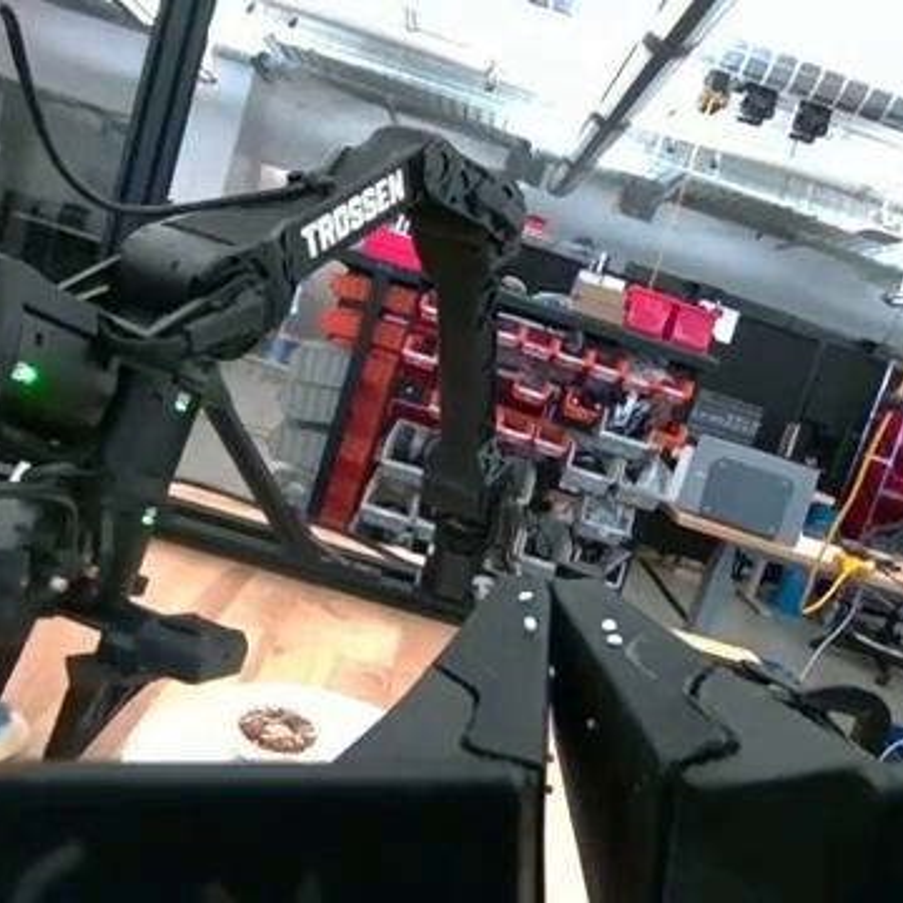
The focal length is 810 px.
Should the gripper move up or down in the image if it needs to get closer to the tiny brown donut at (274, 726)? Down.
Would reaching the white plate at (186, 731) require the gripper fingertips to move farther than 200 millimeters in a straight line? Yep.
So in this frame, is the tiny brown donut at (274, 726) off to the left or the right of the gripper? Left.
Is the gripper's fingertip position short of the tiny brown donut at (274, 726) after moving 200 millimeters forward? Yep.
